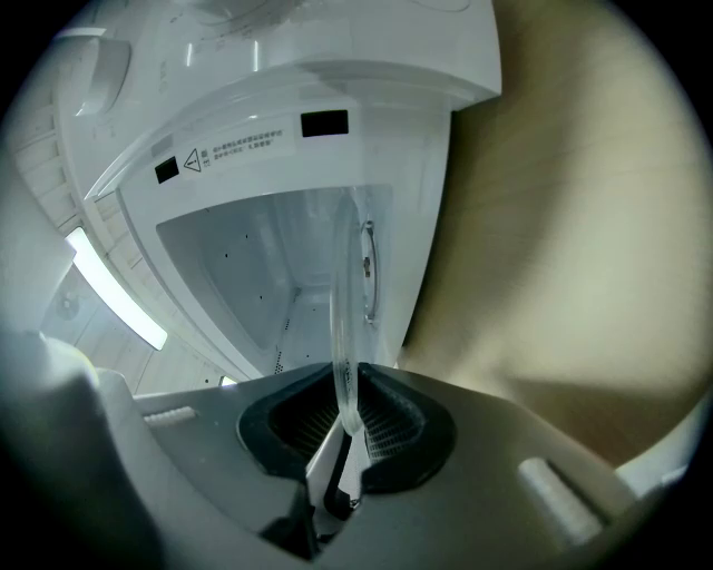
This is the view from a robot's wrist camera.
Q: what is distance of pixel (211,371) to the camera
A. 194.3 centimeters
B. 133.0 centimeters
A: A
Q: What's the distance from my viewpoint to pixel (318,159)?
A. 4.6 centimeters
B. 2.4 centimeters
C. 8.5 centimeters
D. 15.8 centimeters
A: C
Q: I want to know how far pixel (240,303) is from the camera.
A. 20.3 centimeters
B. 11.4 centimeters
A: A
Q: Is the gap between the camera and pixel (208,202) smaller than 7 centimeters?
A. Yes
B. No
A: B
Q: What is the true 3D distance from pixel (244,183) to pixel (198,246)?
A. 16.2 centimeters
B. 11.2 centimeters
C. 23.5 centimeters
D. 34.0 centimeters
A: B
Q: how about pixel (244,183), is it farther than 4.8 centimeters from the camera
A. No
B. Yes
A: B
